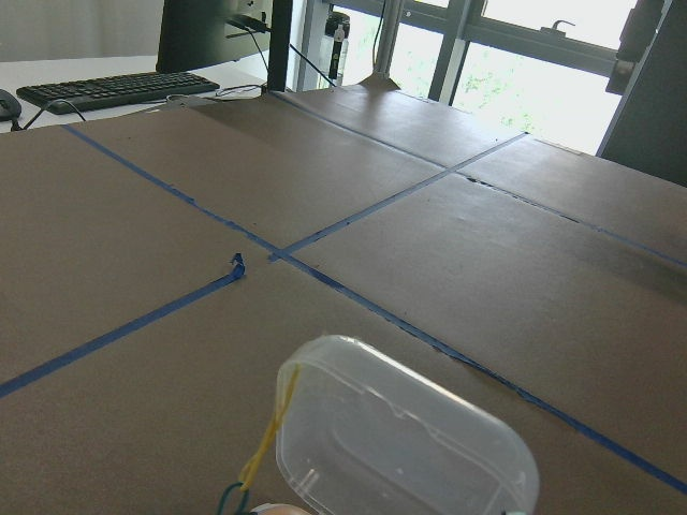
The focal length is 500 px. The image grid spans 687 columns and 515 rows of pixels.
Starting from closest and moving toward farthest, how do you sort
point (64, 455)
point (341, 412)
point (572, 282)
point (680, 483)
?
point (341, 412) → point (64, 455) → point (680, 483) → point (572, 282)

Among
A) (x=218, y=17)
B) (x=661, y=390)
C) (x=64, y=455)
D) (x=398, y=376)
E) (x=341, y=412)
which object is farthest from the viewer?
(x=218, y=17)

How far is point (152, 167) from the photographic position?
613 millimetres

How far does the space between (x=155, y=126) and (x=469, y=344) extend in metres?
0.562

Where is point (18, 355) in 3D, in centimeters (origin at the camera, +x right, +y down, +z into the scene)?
(-21.7, 6.3, 33.1)

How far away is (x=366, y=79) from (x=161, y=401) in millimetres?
1048

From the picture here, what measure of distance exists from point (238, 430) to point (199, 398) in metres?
0.037

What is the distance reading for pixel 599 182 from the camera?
0.885 meters

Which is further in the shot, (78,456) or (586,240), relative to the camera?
(586,240)

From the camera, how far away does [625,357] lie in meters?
0.451

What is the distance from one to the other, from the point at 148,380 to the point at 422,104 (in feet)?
3.203

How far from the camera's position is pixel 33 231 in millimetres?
454

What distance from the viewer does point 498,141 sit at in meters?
1.002

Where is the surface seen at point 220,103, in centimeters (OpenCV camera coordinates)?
(-21.8, -27.8, 88.2)

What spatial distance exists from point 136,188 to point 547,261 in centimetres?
48.0

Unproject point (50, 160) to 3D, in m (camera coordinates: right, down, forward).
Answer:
(-0.341, -0.117, 0.580)

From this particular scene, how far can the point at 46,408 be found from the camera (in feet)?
0.989

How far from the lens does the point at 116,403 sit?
1.029 feet

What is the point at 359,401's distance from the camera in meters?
0.195

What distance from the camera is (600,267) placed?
1.967 feet

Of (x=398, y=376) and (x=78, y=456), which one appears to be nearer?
(x=398, y=376)

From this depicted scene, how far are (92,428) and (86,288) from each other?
14.3cm

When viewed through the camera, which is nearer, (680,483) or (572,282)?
(680,483)
